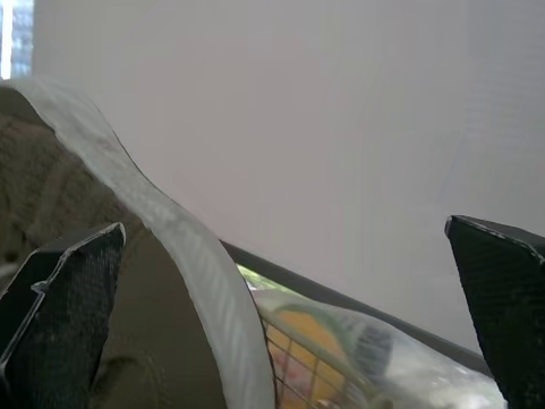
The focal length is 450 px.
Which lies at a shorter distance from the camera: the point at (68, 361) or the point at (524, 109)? The nearer one is the point at (68, 361).
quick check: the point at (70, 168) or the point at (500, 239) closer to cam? The point at (500, 239) is the nearer one.
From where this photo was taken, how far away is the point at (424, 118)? That's 21.1in.
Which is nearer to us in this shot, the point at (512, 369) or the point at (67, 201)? The nearer one is the point at (512, 369).
